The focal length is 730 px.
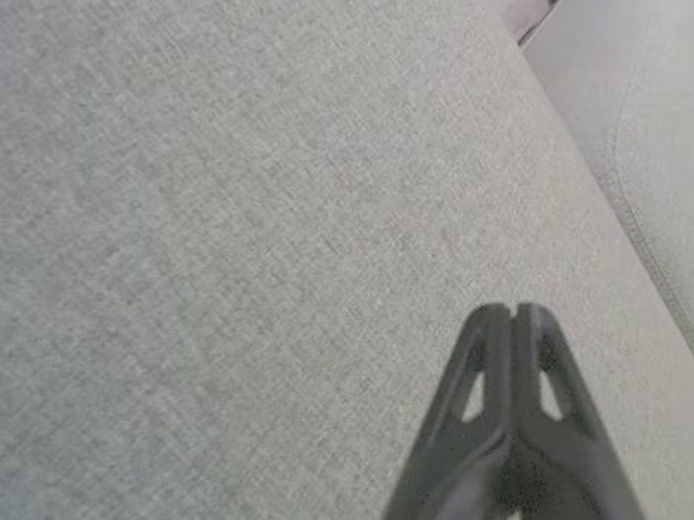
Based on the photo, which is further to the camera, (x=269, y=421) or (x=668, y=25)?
(x=668, y=25)

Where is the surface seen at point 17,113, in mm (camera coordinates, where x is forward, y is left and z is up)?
(163, 65, 30)

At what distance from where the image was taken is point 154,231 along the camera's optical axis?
0.571ft

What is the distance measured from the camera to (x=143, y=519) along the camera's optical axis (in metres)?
0.151

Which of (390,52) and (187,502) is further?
(390,52)

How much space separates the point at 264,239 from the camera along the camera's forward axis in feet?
0.639

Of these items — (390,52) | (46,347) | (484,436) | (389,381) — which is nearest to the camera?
(484,436)

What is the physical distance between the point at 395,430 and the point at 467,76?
0.179 metres

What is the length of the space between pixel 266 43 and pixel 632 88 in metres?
0.619

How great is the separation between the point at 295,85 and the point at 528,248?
0.124 metres

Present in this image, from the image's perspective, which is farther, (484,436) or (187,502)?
(187,502)

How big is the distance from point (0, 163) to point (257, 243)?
0.058 m

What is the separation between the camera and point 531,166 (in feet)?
1.100

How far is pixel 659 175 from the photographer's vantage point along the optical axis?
24.95 inches

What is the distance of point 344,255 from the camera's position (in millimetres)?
213

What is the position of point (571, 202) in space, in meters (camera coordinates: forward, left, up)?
(0.363, -0.115, 0.031)

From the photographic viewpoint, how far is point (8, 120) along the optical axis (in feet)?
0.528

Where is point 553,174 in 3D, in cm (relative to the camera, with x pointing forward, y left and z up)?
(35.7, -10.4, 4.4)

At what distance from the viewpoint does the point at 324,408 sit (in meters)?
0.189

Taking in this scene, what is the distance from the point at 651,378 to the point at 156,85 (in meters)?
0.276

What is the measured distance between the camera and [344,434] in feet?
0.623

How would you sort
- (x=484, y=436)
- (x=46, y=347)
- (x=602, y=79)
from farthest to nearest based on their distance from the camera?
(x=602, y=79) > (x=46, y=347) > (x=484, y=436)

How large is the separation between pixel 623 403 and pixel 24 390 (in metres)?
0.248
